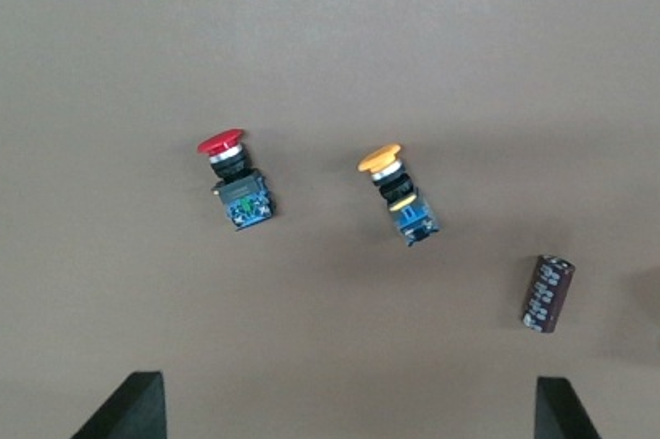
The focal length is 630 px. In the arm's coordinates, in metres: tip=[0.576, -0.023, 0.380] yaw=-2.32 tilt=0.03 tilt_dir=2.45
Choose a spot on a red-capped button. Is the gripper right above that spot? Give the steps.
Red-capped button: pixel (227, 139)
Spot straight below the gripper: (379, 172)
Gap right in the image ≈ -0.121 m
Gap up in the image ≈ 0.027 m
Image right, in the arm's axes = (cos(yaw), sin(yaw)) = (cos(-2.32), sin(-2.32)) = (-0.681, -0.732)
Image up, in the arm's axes = (-sin(yaw), cos(yaw)) = (0.732, -0.681)
Move = gap right × image right + gap up × image up = -0.121 × (-0.681, -0.732) + 0.027 × (0.732, -0.681) = (0.102, 0.070) m
New position = tip + move = (0.576, -0.023) + (0.102, 0.070) = (0.678, 0.047) m
Distance to move = √(0.102² + 0.070²) = 0.124 m
Lined up (within 0.02 m)? 0.124 ≥ 0.02, so no
